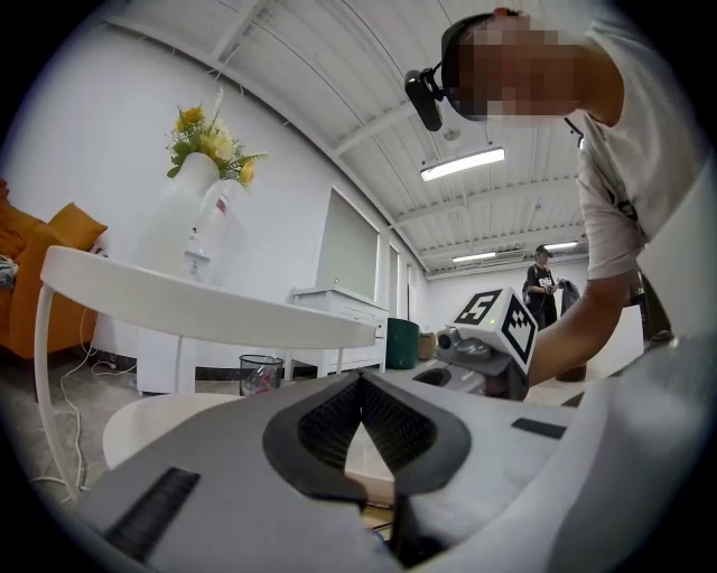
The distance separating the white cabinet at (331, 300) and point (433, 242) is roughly 13.4 ft.
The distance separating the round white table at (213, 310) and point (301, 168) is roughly 7.7 ft.
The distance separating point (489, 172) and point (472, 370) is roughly 11.5 ft.
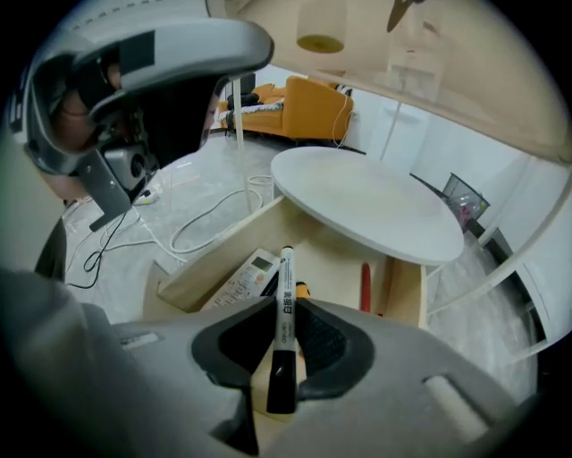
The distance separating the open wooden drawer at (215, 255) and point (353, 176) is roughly 0.9 ft.
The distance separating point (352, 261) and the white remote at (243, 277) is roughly 0.6 ft.
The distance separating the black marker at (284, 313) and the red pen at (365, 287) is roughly 0.5 ft.
